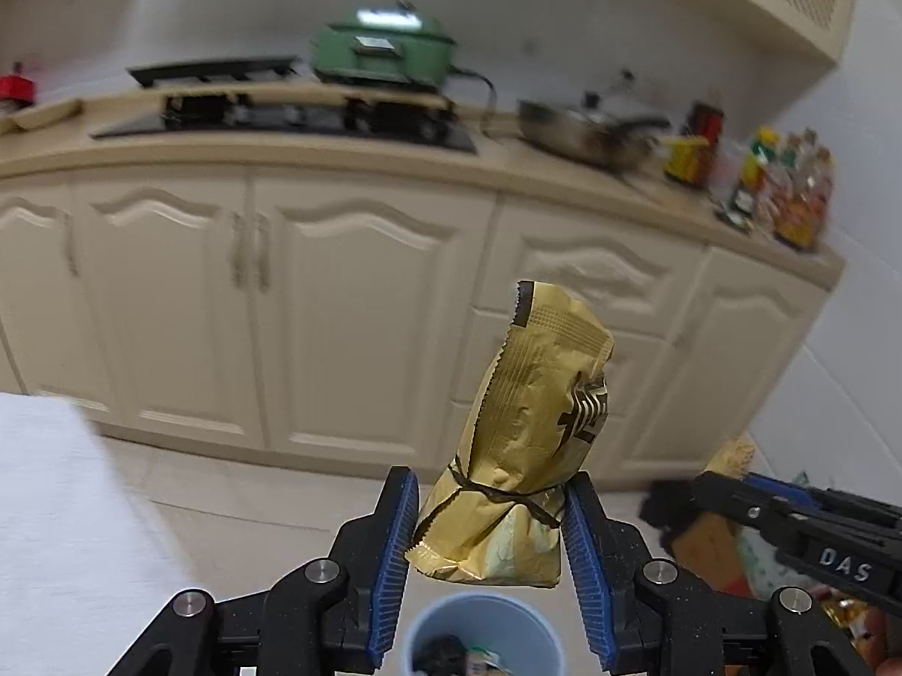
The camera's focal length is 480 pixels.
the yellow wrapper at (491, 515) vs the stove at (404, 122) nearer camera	The yellow wrapper.
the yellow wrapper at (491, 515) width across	2.9cm.
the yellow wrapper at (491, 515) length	6.8cm.
